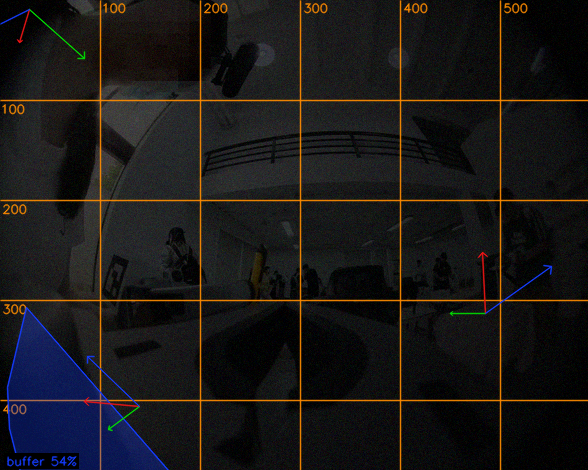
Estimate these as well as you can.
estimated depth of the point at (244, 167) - 2.37m
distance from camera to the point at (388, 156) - 2.14m
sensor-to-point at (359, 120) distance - 2.42m
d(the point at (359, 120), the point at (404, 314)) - 3.70m
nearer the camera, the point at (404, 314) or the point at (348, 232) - the point at (404, 314)
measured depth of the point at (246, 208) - 3.10m
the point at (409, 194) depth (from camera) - 2.43m
